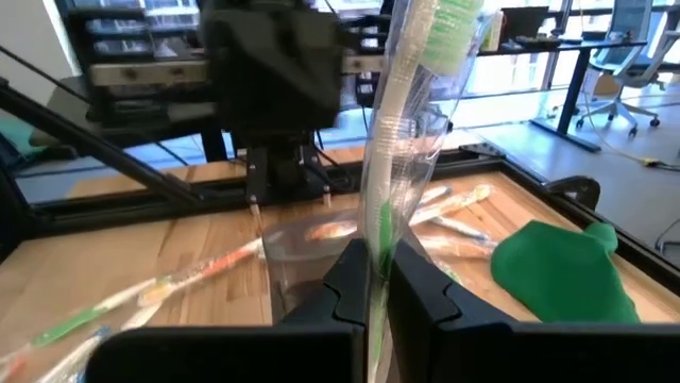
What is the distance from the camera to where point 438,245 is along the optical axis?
41.0cm

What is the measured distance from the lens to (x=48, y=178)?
7.693 ft

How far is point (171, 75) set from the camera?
0.172 metres

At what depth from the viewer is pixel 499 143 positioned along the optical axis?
9.828 feet

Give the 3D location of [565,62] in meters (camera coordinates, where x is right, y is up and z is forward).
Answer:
(2.552, 1.509, 3.986)

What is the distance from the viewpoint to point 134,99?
6.96 inches

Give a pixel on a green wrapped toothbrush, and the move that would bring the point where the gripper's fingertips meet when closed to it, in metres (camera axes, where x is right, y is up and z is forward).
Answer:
[405,127], offset (0.005, 0.036, -0.016)

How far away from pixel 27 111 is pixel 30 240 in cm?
17.8

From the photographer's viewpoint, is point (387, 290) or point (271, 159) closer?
point (387, 290)

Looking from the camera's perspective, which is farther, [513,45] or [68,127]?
[513,45]

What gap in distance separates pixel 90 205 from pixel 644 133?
13.005 feet

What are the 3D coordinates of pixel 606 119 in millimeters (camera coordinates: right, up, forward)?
(2553, 708, 3362)

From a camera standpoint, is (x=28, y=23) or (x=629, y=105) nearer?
(x=28, y=23)

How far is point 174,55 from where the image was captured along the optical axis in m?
0.169

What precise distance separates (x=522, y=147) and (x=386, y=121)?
3204mm

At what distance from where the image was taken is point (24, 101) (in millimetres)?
376

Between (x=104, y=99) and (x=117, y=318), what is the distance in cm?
25.1

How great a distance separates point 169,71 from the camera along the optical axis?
170mm
